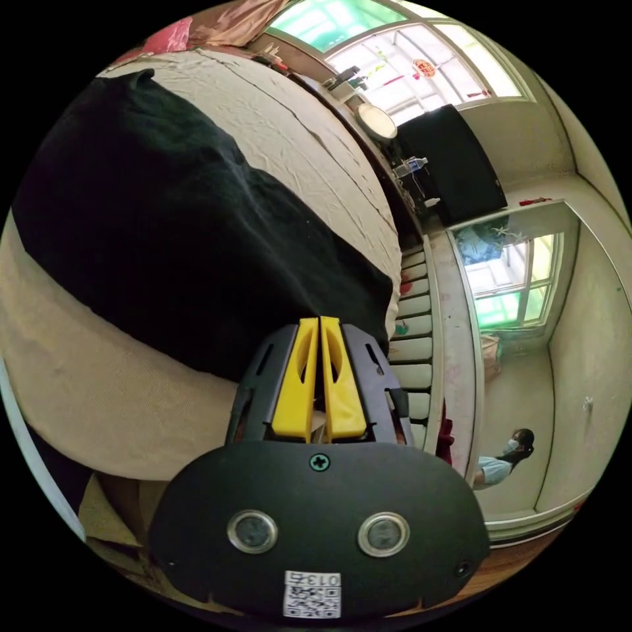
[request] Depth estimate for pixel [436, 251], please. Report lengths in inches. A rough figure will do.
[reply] 42 in
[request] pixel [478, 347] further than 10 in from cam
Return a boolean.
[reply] true
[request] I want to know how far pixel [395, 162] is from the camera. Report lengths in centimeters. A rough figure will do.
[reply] 93 cm
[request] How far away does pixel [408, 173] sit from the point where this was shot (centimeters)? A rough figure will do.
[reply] 88 cm
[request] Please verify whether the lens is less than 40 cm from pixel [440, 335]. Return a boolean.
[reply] false
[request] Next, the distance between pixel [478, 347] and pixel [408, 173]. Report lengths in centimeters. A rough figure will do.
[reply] 112 cm
